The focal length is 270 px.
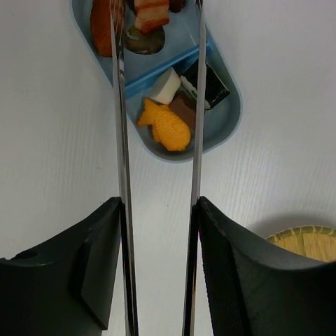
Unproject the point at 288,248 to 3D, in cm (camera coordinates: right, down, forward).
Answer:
(13.6, 9.2, 31.5)

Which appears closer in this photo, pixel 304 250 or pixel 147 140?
pixel 147 140

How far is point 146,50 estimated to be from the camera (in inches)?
10.11

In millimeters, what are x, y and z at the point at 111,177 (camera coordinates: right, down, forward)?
(-62, 10, 298)

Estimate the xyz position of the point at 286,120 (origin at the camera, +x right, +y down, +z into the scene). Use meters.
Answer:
(0.128, -0.052, 0.301)

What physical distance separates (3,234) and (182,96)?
0.251 metres

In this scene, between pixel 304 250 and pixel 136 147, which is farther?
pixel 304 250

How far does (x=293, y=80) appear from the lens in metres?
0.293

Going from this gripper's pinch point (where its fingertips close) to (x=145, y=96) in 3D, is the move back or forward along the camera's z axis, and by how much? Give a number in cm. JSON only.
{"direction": "forward", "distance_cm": 12.6}

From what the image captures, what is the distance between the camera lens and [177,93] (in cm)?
26.3

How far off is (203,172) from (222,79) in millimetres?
101

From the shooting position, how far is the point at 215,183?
1.012ft

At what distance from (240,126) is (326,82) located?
10.2cm

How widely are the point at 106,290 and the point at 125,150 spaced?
0.648 ft

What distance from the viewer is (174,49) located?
10.68 inches

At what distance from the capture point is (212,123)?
11.35 inches

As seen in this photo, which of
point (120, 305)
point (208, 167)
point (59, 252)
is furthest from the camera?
point (120, 305)

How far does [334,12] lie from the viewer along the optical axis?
0.284 metres

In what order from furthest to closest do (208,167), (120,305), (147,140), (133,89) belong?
(120,305) → (208,167) → (147,140) → (133,89)

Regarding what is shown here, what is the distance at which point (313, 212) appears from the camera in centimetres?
32.4

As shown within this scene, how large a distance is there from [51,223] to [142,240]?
0.345 ft

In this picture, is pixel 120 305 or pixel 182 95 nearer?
pixel 182 95

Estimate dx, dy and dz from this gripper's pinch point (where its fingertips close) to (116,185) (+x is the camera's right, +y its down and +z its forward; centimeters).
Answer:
(-5.1, 0.0, 15.2)

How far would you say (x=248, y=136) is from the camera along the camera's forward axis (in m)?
0.301

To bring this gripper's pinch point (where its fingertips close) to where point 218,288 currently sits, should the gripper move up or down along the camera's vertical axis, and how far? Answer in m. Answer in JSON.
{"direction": "down", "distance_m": 0.023}

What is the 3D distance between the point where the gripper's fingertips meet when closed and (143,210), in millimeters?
163

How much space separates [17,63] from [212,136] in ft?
0.696
